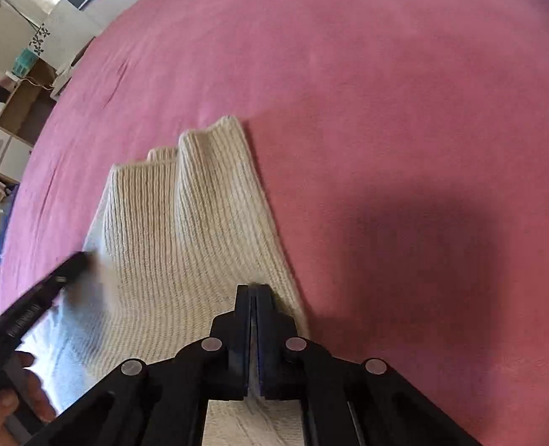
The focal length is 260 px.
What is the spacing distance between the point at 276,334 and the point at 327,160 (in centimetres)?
10.8

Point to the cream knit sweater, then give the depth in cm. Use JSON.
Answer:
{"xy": [189, 241], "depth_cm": 15.4}

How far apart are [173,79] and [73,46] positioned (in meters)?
1.741

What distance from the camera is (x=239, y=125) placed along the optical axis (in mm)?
180

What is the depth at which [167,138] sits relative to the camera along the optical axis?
230mm

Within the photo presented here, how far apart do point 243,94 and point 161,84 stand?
0.155 meters

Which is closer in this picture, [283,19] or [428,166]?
[428,166]

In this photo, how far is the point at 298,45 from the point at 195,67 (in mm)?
131

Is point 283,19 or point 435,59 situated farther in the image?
point 283,19

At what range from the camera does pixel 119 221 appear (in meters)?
0.165

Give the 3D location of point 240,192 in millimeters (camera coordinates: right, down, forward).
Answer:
(-21, -19, 159)

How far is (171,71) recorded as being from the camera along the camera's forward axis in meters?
0.283

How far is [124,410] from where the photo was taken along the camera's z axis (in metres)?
0.043

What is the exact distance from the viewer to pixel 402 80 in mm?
158

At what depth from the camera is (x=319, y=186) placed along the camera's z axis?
150 mm

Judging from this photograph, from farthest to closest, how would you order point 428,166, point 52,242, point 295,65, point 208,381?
1. point 52,242
2. point 295,65
3. point 428,166
4. point 208,381

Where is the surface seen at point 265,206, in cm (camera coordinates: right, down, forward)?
(-0.6, -1.0, 15.3)

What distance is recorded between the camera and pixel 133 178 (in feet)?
0.553
